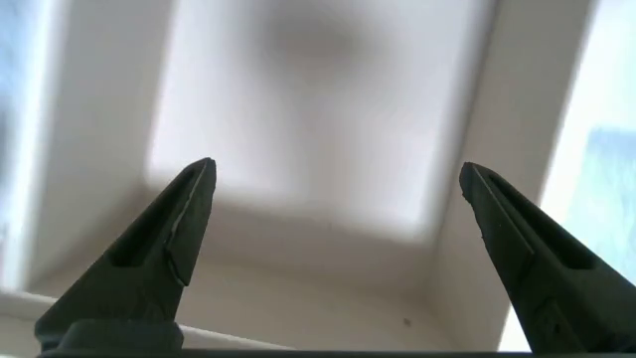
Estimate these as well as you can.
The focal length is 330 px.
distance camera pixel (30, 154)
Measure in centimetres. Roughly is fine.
21
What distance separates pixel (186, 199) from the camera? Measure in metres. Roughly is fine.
0.10
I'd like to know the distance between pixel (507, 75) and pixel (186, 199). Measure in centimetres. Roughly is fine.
27
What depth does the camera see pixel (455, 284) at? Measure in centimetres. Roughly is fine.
29
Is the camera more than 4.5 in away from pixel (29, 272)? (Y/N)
Y
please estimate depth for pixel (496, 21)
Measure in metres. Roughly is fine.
0.29
